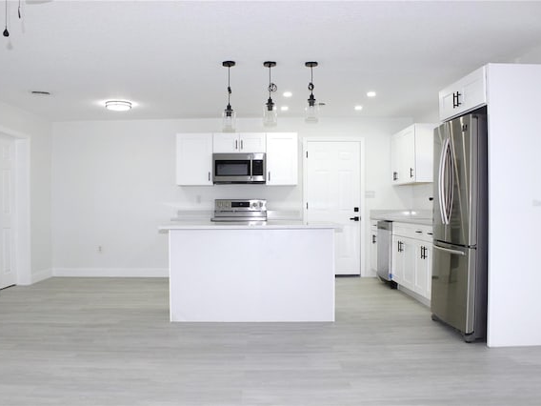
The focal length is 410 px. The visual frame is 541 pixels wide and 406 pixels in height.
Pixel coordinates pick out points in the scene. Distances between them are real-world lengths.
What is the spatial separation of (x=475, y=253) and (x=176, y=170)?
13.5ft

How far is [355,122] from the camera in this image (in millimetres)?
6270

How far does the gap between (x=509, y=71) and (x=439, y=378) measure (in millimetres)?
2282

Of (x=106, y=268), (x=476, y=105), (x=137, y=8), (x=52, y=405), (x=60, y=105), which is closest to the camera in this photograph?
(x=52, y=405)

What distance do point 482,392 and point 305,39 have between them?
8.81 ft

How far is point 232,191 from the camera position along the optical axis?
20.5 ft

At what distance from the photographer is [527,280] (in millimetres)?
3174

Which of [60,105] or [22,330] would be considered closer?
[22,330]

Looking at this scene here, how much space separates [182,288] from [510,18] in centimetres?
338

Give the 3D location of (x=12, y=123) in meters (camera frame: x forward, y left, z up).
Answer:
(5.34, 3.36, 1.04)

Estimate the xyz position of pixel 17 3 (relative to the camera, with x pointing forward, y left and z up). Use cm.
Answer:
(263, 163, 128)

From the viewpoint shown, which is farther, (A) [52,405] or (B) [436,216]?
(B) [436,216]

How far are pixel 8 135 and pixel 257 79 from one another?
354cm

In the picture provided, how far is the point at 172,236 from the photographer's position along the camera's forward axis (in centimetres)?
386

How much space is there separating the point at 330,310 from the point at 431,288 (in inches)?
37.1

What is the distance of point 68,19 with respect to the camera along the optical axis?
2.86 m

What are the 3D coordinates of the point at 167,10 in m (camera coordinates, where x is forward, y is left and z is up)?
(2.76, 0.69, 1.28)

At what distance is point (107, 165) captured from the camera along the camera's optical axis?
6.35 m

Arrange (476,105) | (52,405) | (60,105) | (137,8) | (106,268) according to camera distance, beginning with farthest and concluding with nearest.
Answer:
(106,268)
(60,105)
(476,105)
(137,8)
(52,405)

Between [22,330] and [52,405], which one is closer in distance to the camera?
[52,405]

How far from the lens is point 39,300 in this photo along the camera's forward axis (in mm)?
4711

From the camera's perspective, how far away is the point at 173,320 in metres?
3.85

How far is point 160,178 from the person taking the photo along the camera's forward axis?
6.33 metres
